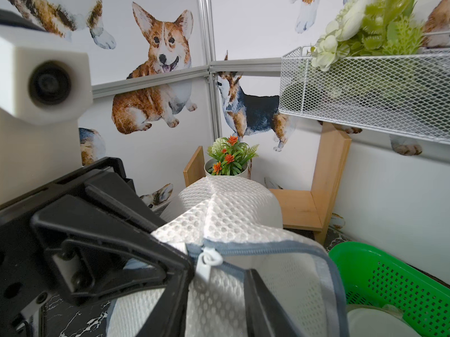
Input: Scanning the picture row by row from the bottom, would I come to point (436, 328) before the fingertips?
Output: Yes
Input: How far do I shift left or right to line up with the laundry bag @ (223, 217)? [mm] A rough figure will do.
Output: 3 millimetres to the right
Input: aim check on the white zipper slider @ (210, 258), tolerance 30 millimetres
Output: Yes
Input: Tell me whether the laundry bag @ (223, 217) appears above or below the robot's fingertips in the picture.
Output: Above
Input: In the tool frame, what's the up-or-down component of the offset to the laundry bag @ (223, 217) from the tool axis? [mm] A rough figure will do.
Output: 22 millimetres up
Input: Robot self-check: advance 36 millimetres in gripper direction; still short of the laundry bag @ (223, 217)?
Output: No
